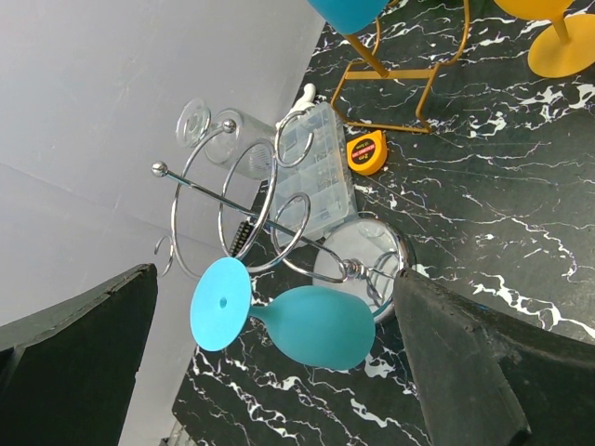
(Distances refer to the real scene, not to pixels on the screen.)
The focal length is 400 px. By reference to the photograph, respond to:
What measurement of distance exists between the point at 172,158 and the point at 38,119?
18.9 cm

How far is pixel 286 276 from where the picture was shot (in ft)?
2.04

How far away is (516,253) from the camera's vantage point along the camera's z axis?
41.5 centimetres

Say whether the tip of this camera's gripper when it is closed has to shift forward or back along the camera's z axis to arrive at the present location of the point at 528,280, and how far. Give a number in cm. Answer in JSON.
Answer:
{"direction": "forward", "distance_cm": 25.1}

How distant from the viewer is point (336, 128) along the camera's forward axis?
600mm

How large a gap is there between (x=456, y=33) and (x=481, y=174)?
0.713ft

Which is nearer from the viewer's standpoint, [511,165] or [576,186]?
[576,186]

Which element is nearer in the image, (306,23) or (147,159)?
(147,159)

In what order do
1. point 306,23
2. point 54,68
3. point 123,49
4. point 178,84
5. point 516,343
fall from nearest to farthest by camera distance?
point 516,343
point 54,68
point 123,49
point 178,84
point 306,23

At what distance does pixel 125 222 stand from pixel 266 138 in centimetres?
28.8

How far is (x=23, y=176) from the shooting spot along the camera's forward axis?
504 millimetres

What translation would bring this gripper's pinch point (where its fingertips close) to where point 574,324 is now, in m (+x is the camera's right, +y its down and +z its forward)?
(0.255, 0.072, 0.215)

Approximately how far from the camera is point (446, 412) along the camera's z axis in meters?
0.10

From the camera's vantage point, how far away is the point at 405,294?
0.14 metres

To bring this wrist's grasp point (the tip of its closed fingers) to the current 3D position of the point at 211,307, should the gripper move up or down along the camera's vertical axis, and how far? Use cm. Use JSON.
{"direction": "down", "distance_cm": 5.0}

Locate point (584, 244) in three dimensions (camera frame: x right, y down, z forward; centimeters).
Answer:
(26.4, 2.0, 37.9)

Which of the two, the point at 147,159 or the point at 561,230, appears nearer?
the point at 561,230

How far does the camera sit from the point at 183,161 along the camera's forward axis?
64.1 centimetres

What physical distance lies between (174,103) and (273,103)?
19.1cm

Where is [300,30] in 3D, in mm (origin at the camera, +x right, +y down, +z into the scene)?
(5, -356, 742)

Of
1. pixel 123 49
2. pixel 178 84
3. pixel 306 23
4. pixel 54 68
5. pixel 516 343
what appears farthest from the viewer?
pixel 306 23

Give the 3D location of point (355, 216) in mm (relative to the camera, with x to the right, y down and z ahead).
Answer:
(80, -10, 561)

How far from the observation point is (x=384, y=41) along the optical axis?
641 mm

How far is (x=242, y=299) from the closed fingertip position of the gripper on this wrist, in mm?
166

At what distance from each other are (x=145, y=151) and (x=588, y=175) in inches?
21.78

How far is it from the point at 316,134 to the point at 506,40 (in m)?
0.27

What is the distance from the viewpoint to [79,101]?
1.740 ft
